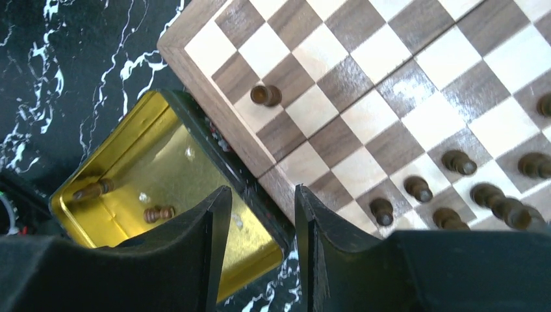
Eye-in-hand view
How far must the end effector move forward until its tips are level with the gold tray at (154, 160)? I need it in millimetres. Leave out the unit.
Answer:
98
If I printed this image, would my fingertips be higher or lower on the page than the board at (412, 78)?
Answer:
Lower.
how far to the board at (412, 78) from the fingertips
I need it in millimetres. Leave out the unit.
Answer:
131
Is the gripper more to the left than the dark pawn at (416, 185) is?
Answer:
Yes.
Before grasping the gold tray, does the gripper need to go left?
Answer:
Yes.
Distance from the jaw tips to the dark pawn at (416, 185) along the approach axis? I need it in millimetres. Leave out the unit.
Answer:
24
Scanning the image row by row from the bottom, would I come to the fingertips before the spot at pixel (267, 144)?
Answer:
Yes.
